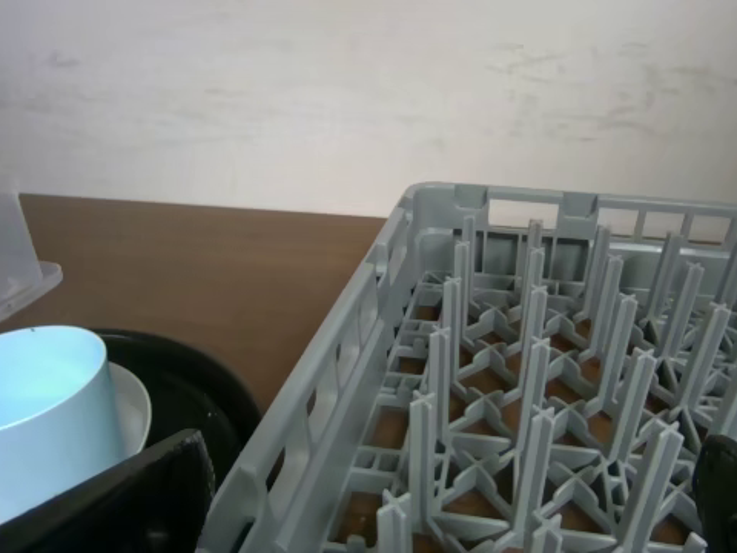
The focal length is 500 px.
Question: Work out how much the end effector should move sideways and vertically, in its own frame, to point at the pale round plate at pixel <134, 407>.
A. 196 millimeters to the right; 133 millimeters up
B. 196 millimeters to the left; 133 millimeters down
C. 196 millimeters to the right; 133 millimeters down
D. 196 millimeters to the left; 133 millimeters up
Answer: B

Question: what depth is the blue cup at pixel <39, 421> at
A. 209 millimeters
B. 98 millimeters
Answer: A

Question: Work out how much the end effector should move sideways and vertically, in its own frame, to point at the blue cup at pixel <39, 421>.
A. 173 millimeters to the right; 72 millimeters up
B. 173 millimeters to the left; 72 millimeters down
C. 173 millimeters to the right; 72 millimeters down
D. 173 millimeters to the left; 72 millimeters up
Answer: B

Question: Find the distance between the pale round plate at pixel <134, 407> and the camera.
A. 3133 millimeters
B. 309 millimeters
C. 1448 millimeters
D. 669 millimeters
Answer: B

